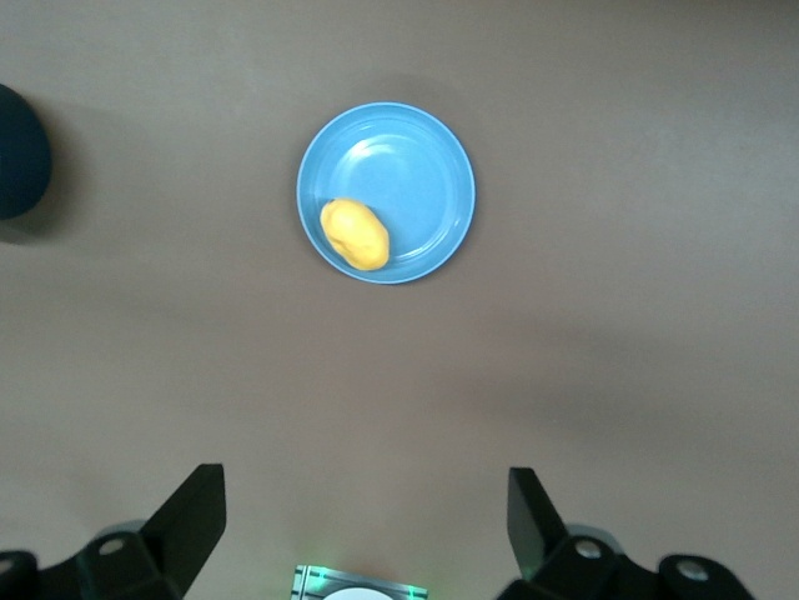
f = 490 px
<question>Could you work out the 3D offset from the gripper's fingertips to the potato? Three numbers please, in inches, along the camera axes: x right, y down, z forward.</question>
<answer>[-1.5, -5.1, 13.9]</answer>
